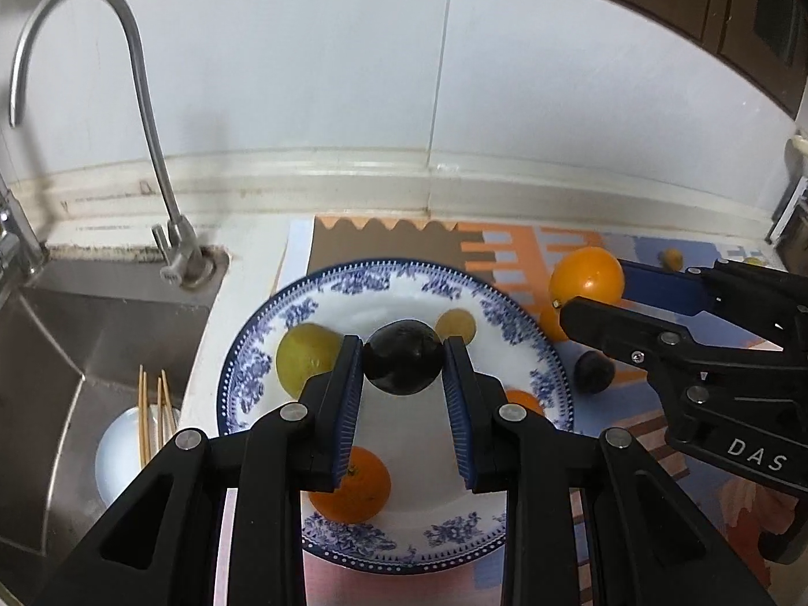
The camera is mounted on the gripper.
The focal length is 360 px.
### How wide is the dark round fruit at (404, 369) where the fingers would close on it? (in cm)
2.7 cm.

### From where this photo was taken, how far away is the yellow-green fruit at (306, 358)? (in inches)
6.8 in.

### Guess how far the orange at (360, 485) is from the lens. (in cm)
13.6 cm.

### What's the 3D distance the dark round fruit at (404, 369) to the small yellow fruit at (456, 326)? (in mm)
123 mm.

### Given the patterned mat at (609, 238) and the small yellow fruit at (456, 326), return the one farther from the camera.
The patterned mat.

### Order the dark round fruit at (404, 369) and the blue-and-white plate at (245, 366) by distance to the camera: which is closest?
The dark round fruit.

